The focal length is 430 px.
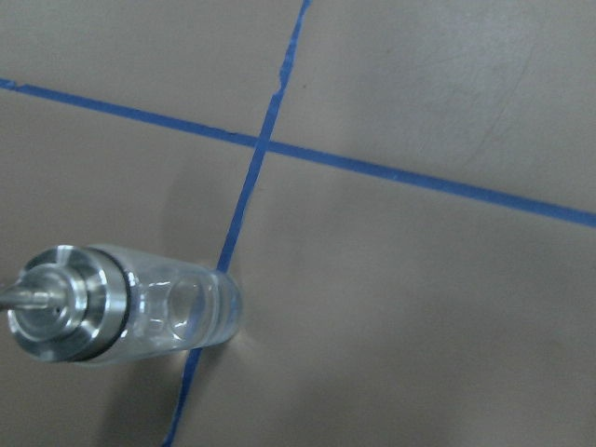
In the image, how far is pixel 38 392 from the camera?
0.365 m

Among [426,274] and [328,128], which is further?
[328,128]

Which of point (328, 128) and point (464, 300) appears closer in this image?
point (464, 300)

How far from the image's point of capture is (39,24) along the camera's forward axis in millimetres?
433

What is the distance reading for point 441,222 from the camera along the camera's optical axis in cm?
32.6

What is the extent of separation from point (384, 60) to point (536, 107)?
0.404 feet

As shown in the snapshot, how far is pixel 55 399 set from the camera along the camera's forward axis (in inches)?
14.20

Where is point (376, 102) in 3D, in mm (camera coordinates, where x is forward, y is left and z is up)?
(351, -63, 97)

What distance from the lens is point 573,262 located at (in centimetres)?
30.5

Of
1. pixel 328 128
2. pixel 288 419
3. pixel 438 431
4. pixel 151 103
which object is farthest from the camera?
pixel 151 103

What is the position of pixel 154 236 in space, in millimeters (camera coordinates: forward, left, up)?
(369, 124, -12)

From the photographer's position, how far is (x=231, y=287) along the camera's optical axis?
334 mm

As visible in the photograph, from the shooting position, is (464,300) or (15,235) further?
(15,235)

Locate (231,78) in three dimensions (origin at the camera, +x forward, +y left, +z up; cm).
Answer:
(38.1, 6.0, 12.7)

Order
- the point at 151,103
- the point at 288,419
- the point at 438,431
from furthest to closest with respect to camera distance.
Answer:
the point at 151,103
the point at 288,419
the point at 438,431

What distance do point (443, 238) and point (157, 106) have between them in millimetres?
272

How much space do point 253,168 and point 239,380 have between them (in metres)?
0.171

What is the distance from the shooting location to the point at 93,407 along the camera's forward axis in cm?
35.3

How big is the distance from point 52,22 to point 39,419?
37.4 centimetres

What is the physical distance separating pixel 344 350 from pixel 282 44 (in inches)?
10.33

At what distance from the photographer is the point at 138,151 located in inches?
15.20

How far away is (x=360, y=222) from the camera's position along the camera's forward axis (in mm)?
337

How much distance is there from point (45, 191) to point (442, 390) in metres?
0.379
